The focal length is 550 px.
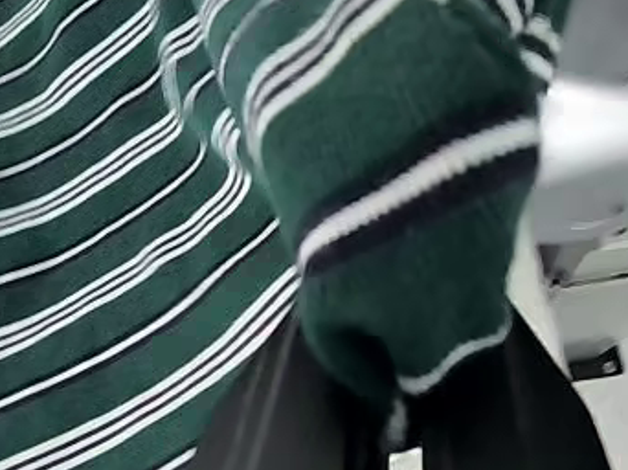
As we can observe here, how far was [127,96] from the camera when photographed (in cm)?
21.1

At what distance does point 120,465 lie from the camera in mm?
162

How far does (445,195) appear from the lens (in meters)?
0.058

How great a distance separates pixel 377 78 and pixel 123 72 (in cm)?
17.8

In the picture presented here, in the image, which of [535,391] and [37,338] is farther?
[37,338]

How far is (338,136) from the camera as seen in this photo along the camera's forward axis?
0.209ft

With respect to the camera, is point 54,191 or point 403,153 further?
point 54,191

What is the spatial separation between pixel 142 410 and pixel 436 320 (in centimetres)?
13.1

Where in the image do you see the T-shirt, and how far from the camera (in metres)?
(379, 118), 0.061 metres

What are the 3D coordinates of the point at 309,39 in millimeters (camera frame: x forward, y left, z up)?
(72, 0, 25)

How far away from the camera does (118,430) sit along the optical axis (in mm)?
169

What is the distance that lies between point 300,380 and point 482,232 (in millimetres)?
25

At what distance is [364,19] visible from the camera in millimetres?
66

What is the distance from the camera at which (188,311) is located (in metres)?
0.176

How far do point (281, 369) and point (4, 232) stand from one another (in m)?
0.185

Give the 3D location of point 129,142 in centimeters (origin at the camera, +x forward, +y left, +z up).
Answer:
(20.6, 6.2, 3.2)

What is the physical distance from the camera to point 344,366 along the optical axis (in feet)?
0.201
